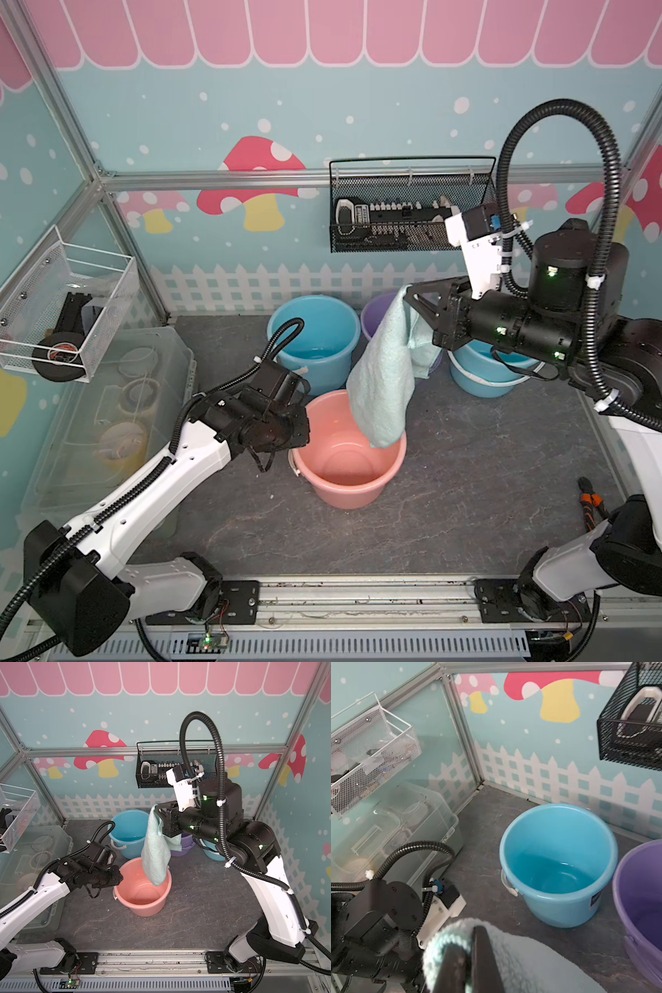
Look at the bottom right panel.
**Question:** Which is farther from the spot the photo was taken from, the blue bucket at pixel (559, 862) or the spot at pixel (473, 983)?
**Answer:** The blue bucket at pixel (559, 862).

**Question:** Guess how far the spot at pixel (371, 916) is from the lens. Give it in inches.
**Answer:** 10.3 inches.

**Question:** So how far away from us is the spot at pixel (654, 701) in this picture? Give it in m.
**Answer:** 0.464 meters.

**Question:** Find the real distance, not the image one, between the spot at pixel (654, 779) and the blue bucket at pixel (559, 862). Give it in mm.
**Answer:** 279 millimeters.

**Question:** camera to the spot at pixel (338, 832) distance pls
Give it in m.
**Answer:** 0.706 meters.

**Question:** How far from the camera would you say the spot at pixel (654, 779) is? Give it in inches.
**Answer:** 25.4 inches.

